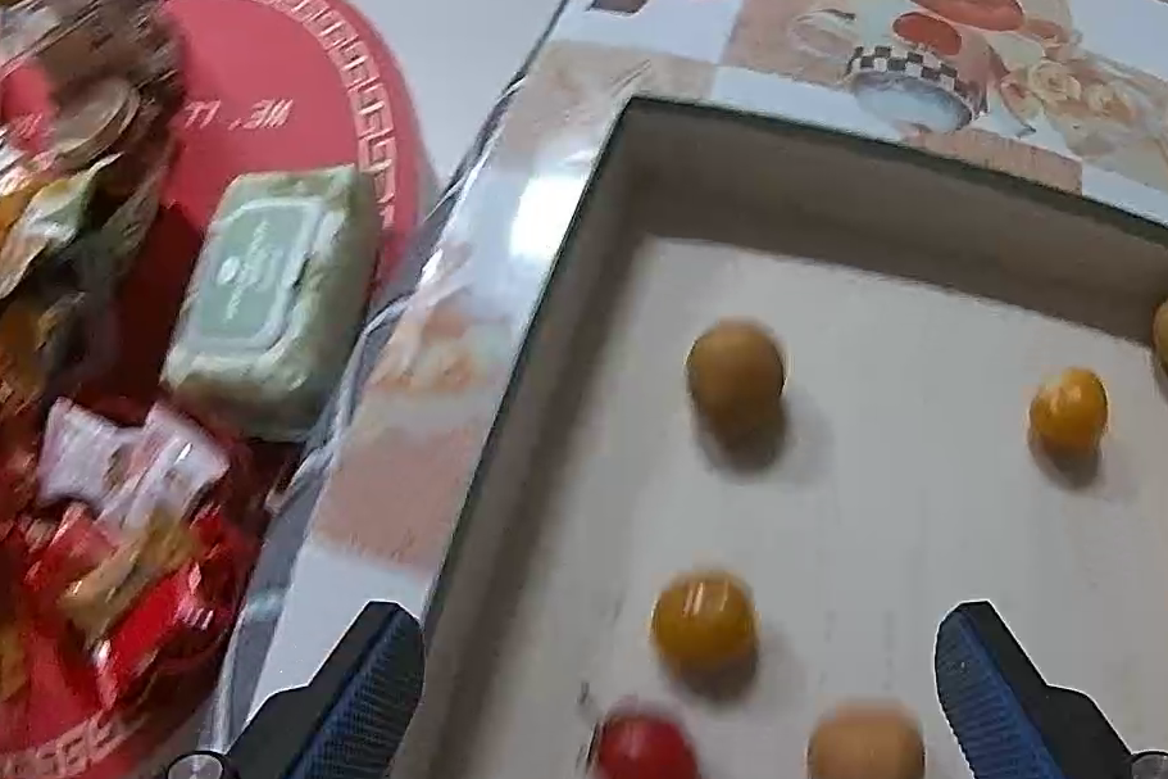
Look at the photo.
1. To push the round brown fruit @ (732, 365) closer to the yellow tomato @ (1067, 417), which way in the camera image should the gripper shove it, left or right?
Right.
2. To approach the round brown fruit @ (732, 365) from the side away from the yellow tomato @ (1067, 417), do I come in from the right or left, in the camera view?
Left.
